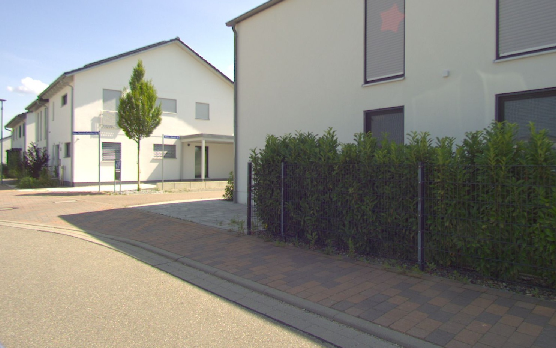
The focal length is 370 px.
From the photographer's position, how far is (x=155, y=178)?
24.0m

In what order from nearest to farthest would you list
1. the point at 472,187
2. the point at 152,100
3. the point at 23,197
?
the point at 472,187 < the point at 23,197 < the point at 152,100

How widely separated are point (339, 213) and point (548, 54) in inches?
165

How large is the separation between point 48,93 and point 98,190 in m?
10.8

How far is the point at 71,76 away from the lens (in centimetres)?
2047

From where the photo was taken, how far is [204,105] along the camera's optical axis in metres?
26.2

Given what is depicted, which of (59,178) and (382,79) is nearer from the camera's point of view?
(382,79)

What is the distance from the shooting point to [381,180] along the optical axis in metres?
5.24

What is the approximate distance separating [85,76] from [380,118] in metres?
18.9

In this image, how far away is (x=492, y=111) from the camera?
6.50m

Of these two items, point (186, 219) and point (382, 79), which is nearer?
point (382, 79)

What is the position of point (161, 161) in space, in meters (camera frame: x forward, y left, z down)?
(24.23, 7.48, -0.76)

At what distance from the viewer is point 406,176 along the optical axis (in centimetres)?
501

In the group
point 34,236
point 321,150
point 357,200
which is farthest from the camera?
point 34,236

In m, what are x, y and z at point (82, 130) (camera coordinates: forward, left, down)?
(21.33, 10.99, -2.40)

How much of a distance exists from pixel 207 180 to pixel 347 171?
2135 centimetres

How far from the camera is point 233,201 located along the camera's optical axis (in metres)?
13.4

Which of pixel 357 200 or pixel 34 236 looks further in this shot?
pixel 34 236

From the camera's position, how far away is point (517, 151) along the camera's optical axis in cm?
417

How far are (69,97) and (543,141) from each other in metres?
23.9

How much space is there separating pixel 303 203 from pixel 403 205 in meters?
1.77

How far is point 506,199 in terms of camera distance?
4084 millimetres

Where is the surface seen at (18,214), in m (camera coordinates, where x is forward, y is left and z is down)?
(11.03, 7.46, 1.13)
